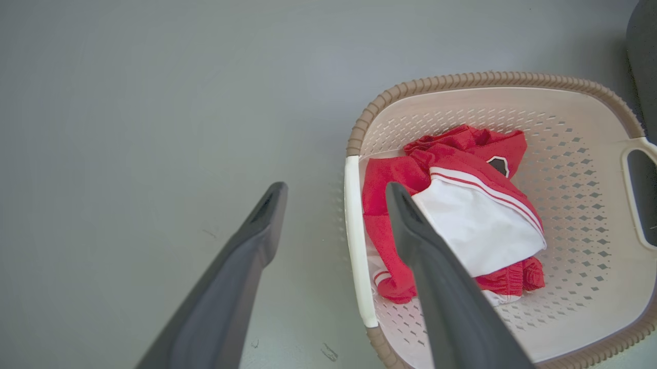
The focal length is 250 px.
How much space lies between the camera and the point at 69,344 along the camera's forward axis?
271 millimetres

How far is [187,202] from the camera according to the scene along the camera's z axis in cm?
29.9

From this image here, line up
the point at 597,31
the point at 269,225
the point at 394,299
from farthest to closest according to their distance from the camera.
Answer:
1. the point at 597,31
2. the point at 394,299
3. the point at 269,225

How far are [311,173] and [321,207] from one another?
45 millimetres

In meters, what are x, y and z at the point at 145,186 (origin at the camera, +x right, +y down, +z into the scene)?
(-0.220, 0.013, 0.299)

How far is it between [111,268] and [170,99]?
0.214m

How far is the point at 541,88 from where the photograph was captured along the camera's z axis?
0.765 ft

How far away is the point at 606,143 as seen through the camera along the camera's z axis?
233 mm

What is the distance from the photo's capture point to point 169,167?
0.303 meters

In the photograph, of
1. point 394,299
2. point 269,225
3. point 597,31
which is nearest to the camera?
point 269,225

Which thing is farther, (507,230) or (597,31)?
(597,31)

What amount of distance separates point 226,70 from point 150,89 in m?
0.096

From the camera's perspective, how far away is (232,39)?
324mm

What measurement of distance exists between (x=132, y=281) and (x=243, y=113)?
240mm

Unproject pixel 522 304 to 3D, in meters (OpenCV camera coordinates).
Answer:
(0.205, 0.136, 0.254)

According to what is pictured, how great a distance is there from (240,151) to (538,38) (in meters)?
0.468

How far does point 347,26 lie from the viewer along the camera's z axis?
342 millimetres

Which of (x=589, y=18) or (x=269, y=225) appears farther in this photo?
(x=589, y=18)

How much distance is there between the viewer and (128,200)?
295 mm

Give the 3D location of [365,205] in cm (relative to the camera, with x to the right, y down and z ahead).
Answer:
(4.1, 3.1, 26.5)

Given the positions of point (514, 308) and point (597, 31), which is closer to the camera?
point (514, 308)

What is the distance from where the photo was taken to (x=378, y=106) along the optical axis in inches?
7.43

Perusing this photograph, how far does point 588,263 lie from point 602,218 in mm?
49
